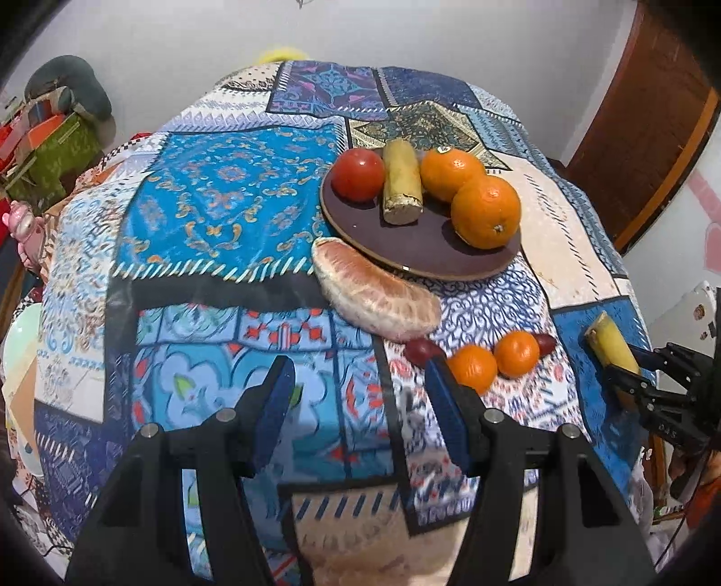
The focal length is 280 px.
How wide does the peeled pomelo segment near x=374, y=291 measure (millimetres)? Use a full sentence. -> The peeled pomelo segment near x=374, y=291 is approximately 44 millimetres in width.
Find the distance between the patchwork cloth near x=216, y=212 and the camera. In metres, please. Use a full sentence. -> From the viewpoint of this photo, the patchwork cloth near x=216, y=212 is 0.215 metres away.
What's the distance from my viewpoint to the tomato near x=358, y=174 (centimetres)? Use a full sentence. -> The tomato near x=358, y=174 appears at a camera distance of 22.0 centimetres.
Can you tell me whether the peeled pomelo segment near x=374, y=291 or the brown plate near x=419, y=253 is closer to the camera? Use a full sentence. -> In the comparison between the peeled pomelo segment near x=374, y=291 and the brown plate near x=419, y=253, the closer to the camera is the peeled pomelo segment.
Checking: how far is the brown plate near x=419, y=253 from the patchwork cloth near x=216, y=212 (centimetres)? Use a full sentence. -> The 3D distance between the brown plate near x=419, y=253 and the patchwork cloth near x=216, y=212 comes to 17.9 centimetres.
